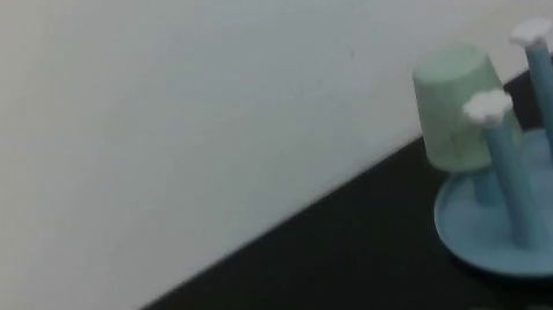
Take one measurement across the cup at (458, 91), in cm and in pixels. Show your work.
True span ≈ 11.2 cm
Edges: (451, 44), (472, 171)
Apparent span = √((472 − 451)² + (171 − 44)²) = 129 px
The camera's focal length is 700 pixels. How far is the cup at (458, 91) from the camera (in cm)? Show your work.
Depth = focal length × true span / apparent span = 700 × 11.2 / 129 = 60.8 cm
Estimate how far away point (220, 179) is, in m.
0.767
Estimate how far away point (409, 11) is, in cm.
75.3
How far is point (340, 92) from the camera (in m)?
0.770
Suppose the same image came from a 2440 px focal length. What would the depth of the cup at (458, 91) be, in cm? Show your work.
Depth = focal length × true span / apparent span = 2440 × 11.2 / 129 = 211.8 cm
